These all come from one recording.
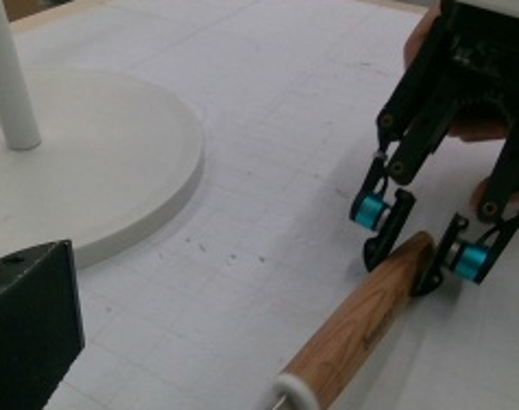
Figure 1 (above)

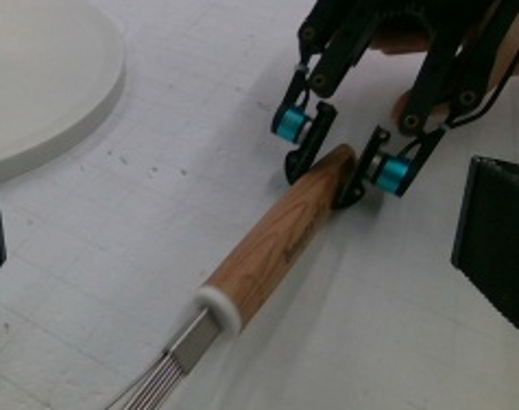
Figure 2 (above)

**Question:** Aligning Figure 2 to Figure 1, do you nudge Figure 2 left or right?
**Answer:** right

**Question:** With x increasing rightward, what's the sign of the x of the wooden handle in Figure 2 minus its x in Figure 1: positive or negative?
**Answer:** negative

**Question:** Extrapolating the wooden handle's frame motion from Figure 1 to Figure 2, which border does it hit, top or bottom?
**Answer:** top

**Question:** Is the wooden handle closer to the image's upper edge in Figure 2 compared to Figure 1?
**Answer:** yes

